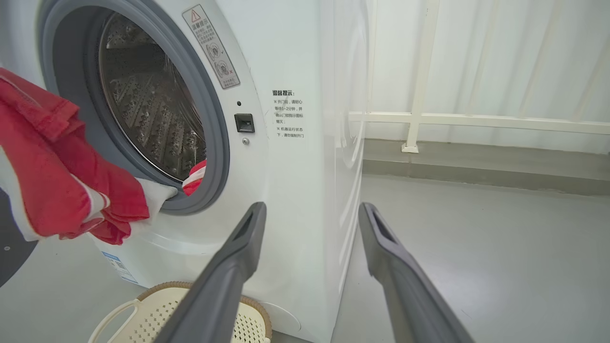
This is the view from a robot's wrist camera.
Question: Depth estimate for the white railing at (476,119), please.
Answer: 88.4 centimeters.

Question: Which is closer to where the photo was taken from, the point at (274,280) or the point at (489,27)?
Answer: The point at (274,280).

Question: what's the real distance the point at (489,27) to the white railing at (476,119)
Answer: 32.2 centimeters.

Question: Checking: how far is the point at (211,247) from the point at (274,280)?
Answer: 12.3 centimeters.

Question: the point at (269,271) or the point at (296,61) nearer to camera
Answer: The point at (296,61).

Question: Depth to the point at (456,143), please.
Answer: 103.7 centimeters.

Question: Give me the depth of the point at (555,307).
Answer: 48.0 centimeters.

Question: How far does the point at (296,61) sit from the point at (269,271)?
Answer: 30.3 centimeters.

